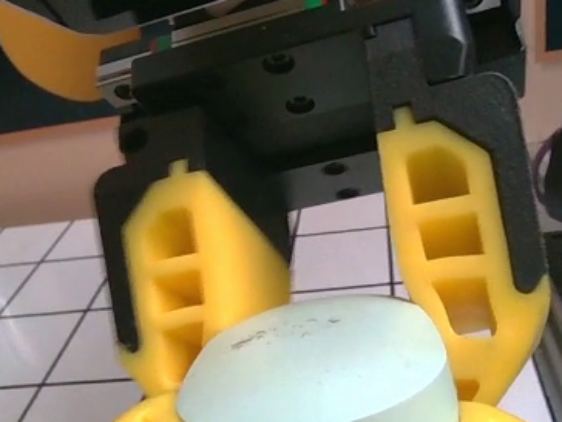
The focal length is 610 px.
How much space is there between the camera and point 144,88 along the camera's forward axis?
0.441ft

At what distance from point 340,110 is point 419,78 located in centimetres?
3.3

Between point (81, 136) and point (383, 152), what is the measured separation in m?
0.747

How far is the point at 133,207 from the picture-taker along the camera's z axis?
0.424ft

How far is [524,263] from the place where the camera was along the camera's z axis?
0.347 feet

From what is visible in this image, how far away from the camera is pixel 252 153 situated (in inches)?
6.22

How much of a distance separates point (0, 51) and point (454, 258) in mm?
775

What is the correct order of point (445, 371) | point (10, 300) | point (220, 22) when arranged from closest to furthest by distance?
point (445, 371) → point (220, 22) → point (10, 300)

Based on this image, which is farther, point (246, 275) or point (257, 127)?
point (257, 127)

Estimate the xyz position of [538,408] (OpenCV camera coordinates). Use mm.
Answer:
(173, 133, 399)

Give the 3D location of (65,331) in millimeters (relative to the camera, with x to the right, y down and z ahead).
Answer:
(-204, 114, 585)

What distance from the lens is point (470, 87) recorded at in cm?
11.2

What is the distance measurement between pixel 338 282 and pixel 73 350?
0.250m

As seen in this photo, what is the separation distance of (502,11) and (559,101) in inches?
25.57

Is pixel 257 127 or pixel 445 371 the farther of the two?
pixel 257 127

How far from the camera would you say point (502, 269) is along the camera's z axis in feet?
0.353

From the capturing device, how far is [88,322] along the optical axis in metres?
0.590

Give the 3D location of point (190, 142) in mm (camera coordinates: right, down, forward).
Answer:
(-19, -14, 130)

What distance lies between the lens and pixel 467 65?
11.5 centimetres

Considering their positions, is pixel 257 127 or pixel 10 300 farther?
pixel 10 300

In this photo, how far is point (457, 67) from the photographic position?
11.4 centimetres

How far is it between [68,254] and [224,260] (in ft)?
2.101

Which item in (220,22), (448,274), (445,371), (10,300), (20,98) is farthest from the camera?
(20,98)
